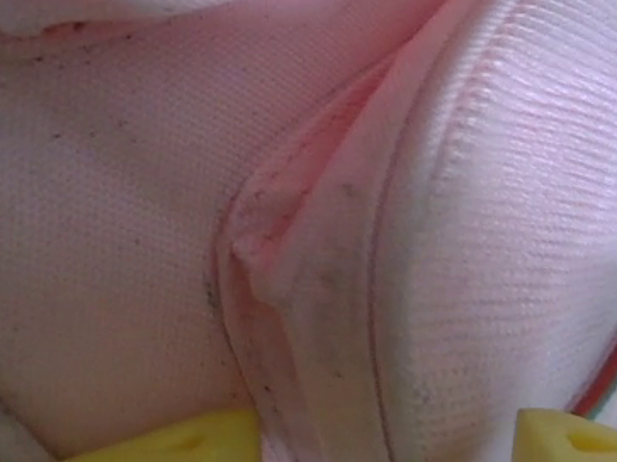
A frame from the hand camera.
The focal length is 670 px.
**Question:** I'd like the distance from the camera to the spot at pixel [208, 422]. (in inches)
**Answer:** approximately 3.4 inches

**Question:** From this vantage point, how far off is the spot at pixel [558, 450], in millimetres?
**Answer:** approximately 76 millimetres

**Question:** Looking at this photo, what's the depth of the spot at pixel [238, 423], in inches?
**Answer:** approximately 3.4 inches

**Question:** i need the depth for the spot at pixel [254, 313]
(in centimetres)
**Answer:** approximately 8.6 centimetres

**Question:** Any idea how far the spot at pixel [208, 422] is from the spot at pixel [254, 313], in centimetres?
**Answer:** approximately 1.5 centimetres

